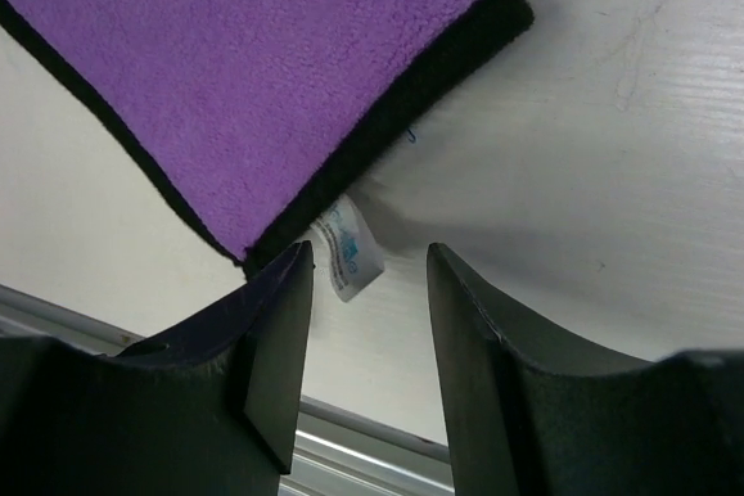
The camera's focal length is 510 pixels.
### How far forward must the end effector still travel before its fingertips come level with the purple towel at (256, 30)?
4.8 centimeters

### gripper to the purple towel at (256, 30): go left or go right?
left

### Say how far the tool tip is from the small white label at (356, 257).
0.4 centimeters

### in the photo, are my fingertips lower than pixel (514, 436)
no

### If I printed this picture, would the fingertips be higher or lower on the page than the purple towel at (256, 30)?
lower

